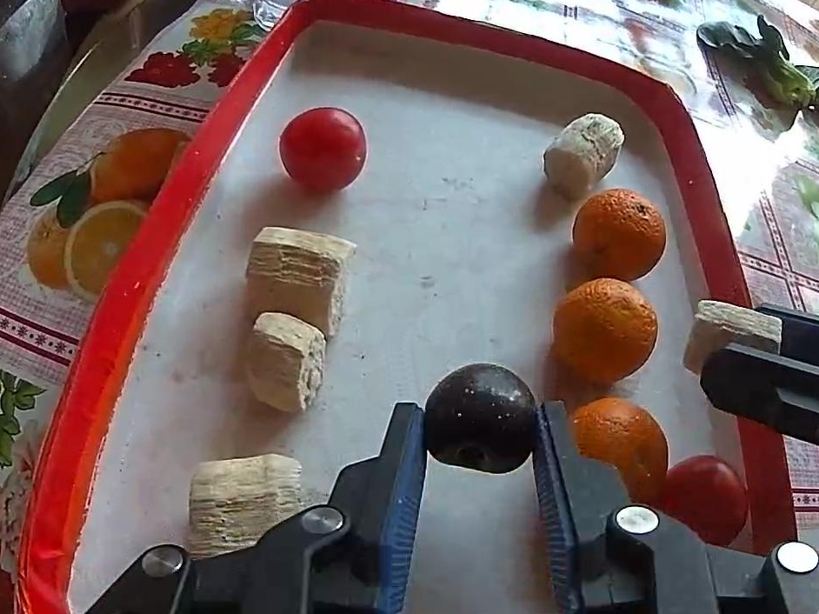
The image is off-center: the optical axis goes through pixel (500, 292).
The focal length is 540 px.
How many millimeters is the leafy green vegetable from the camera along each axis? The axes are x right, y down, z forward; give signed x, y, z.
253, -175, 365

